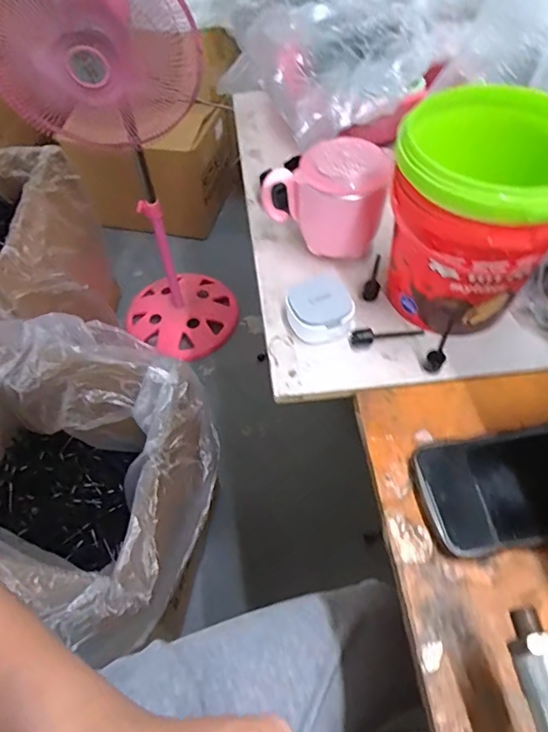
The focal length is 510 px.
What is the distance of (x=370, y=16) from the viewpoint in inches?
21.27

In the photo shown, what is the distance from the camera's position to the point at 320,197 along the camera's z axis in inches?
17.91

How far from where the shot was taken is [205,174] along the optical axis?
57.01 inches

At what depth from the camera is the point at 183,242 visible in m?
1.536

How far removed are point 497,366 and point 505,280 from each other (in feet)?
0.254

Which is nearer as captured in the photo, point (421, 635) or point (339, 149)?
point (421, 635)

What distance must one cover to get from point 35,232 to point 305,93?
0.696 meters

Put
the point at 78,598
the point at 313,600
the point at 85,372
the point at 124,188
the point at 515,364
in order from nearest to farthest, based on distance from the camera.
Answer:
the point at 515,364
the point at 313,600
the point at 78,598
the point at 85,372
the point at 124,188

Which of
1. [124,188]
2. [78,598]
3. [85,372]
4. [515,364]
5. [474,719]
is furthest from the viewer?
[124,188]

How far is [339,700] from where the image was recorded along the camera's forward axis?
1.446ft

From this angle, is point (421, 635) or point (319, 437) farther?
point (319, 437)

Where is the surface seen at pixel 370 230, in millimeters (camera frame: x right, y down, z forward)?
(88, -124, 465)

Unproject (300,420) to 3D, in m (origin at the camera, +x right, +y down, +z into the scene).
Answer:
(0.061, 0.127, 1.194)

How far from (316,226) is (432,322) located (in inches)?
5.51

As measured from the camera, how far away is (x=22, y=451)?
3.314 ft

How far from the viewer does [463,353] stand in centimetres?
42.7

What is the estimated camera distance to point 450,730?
0.938 feet

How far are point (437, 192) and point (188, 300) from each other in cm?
107.7

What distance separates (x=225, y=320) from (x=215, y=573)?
62.3cm

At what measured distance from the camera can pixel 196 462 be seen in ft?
2.339

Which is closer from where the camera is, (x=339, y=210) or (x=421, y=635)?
(x=421, y=635)

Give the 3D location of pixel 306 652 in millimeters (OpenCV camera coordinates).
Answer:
(28, 249, 450)

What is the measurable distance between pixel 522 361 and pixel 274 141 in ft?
1.243
